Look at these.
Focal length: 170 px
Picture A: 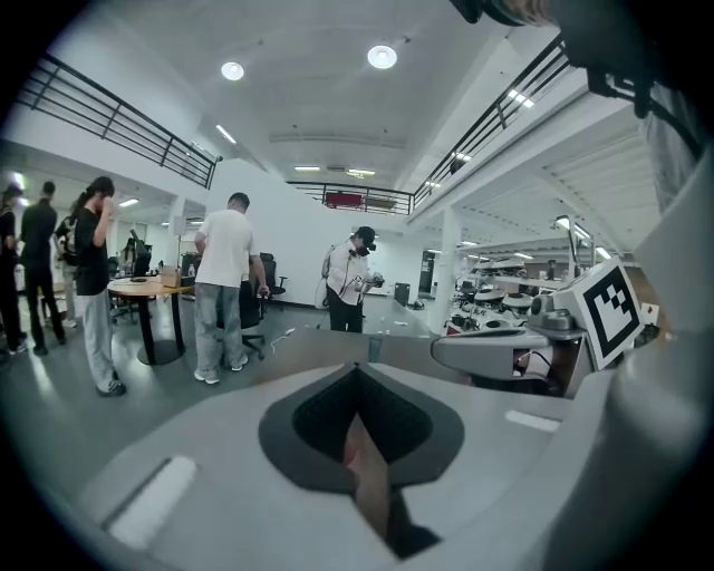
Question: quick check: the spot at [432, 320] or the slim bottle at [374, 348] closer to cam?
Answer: The slim bottle at [374, 348]

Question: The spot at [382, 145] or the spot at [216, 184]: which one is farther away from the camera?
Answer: The spot at [382, 145]

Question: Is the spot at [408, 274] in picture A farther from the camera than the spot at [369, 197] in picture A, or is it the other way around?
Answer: The spot at [408, 274] in picture A

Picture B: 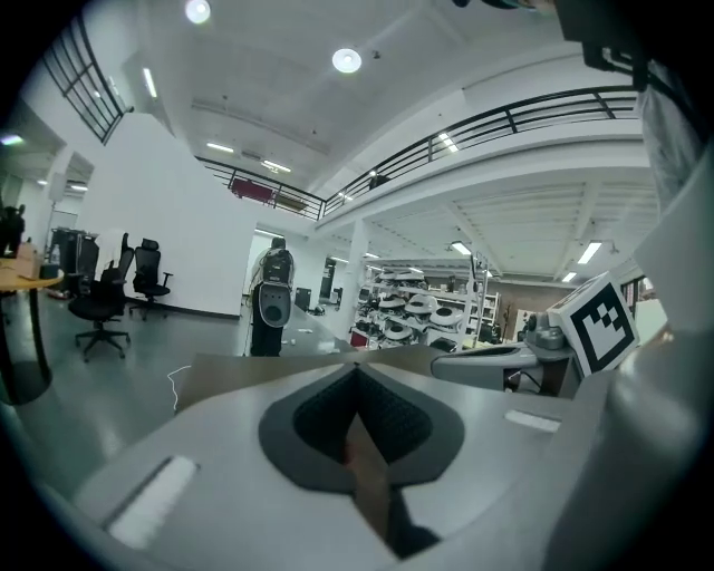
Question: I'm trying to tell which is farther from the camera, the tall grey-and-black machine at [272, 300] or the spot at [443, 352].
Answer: The tall grey-and-black machine at [272, 300]

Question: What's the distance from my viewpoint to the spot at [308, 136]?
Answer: Approximately 4.6 m

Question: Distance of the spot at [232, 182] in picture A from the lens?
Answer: Approximately 3.1 m

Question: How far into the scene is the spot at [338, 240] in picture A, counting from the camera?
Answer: Approximately 3.6 m

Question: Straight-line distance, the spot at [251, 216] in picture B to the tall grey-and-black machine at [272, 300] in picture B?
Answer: Approximately 2.3 m

